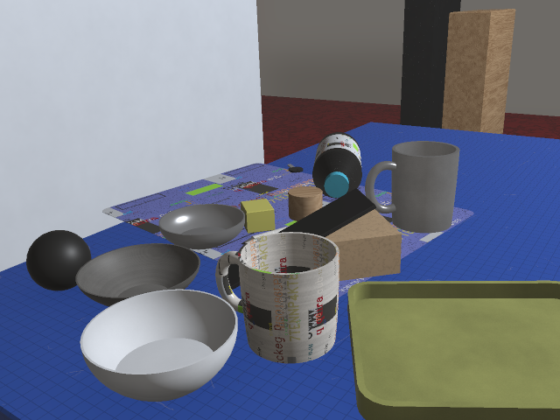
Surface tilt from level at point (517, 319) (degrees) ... 0
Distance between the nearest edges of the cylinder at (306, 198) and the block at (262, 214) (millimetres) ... 26
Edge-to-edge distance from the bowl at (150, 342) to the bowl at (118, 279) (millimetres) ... 14
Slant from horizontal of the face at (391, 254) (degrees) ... 90
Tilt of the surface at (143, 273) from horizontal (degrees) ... 36
